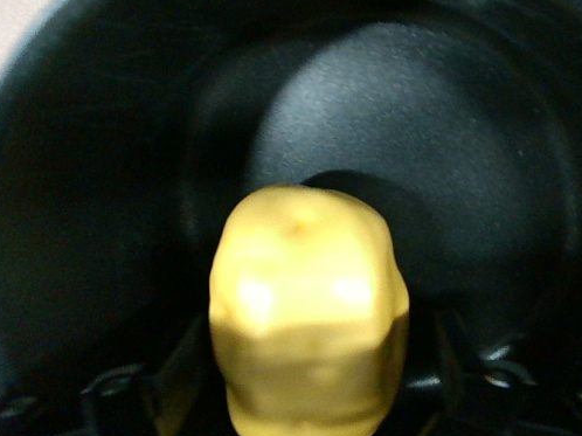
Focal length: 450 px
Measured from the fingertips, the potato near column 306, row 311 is 44 mm away.
